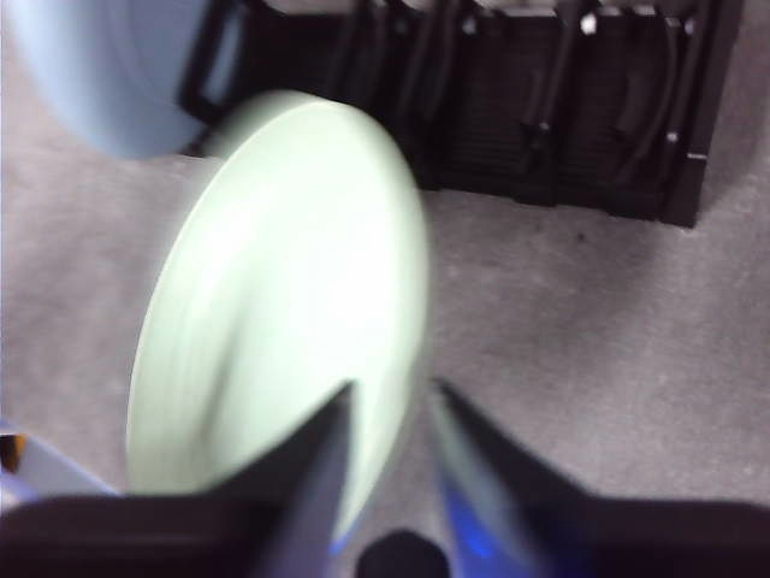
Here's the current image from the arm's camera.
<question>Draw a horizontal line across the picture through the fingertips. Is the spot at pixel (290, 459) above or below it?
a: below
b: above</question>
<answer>a</answer>
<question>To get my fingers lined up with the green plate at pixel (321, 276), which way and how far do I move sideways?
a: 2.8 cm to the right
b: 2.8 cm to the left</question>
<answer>b</answer>
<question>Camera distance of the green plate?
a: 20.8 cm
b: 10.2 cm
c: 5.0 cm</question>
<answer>a</answer>
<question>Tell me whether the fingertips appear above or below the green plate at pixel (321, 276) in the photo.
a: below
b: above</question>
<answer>a</answer>
